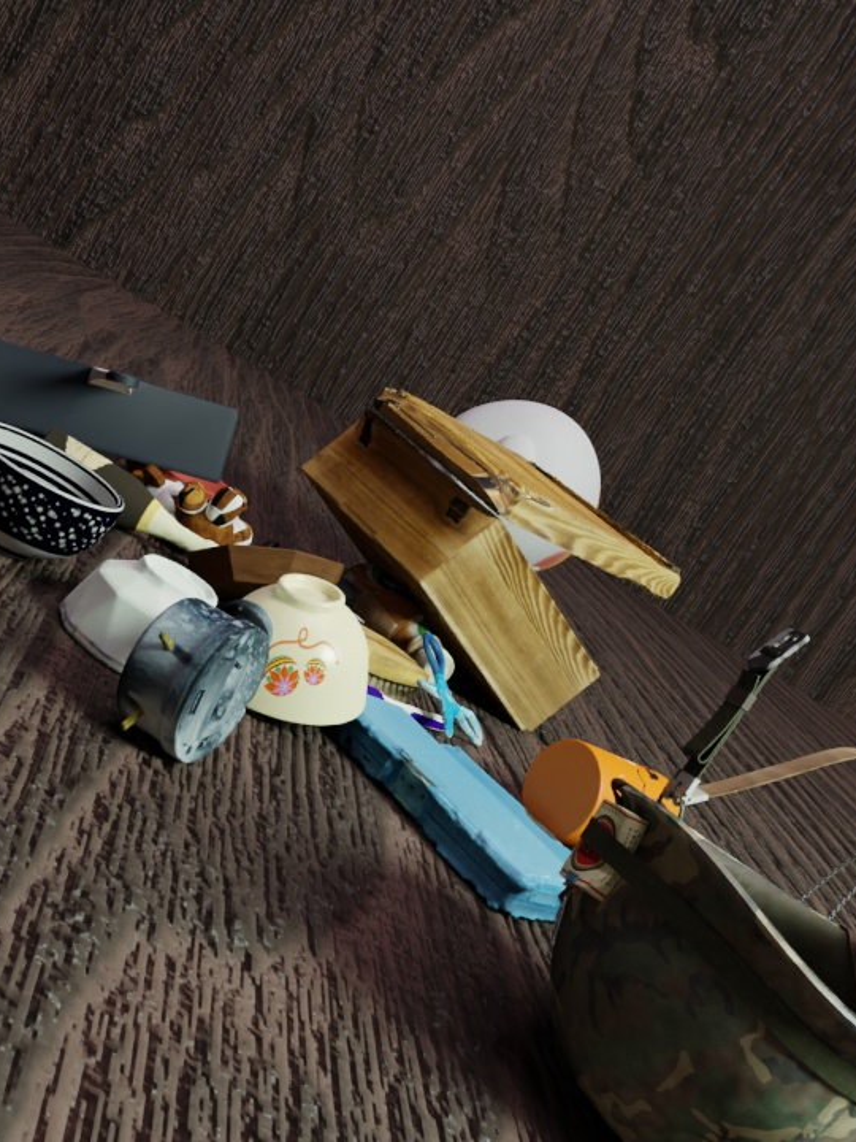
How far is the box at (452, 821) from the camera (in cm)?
102.2
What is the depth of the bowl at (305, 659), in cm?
100.9
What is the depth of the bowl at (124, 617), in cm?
95.4
